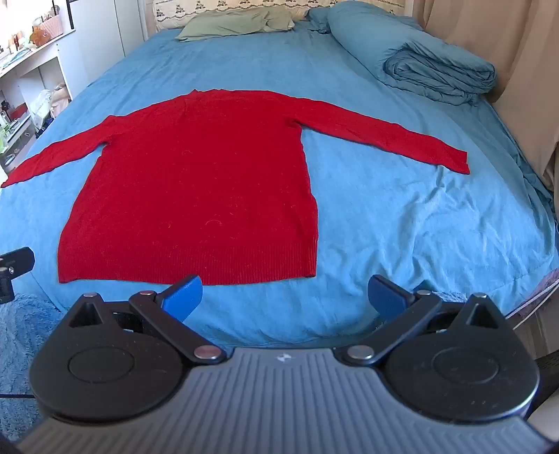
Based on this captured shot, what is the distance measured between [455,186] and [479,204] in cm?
6.4

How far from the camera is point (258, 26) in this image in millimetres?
1154

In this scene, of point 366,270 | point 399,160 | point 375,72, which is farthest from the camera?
point 375,72

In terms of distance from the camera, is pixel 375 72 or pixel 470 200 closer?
pixel 470 200

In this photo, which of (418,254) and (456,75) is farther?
(456,75)

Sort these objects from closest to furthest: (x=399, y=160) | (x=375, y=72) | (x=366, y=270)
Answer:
(x=366, y=270) → (x=399, y=160) → (x=375, y=72)

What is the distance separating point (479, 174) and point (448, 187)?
0.137 metres

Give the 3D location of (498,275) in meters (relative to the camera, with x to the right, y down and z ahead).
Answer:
(0.357, 0.088, 0.314)

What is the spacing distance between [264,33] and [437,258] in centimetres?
142.0

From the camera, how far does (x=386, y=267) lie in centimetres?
31.4

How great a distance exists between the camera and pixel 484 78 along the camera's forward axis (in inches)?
22.35

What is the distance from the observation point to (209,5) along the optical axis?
1237 millimetres

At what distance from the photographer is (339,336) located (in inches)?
11.25

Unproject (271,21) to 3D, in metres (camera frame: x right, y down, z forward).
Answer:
(-0.071, -1.160, 1.173)

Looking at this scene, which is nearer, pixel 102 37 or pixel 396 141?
pixel 396 141

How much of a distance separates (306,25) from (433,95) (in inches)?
43.04

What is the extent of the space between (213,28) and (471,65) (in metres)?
1.315

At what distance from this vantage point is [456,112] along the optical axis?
2.131ft

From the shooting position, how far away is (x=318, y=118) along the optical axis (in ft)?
1.742

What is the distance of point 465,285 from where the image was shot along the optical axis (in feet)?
1.009

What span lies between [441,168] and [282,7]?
62.63 inches

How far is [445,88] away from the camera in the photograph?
2.158 feet

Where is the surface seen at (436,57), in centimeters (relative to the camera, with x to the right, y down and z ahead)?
(47.5, -51.1, 58.1)
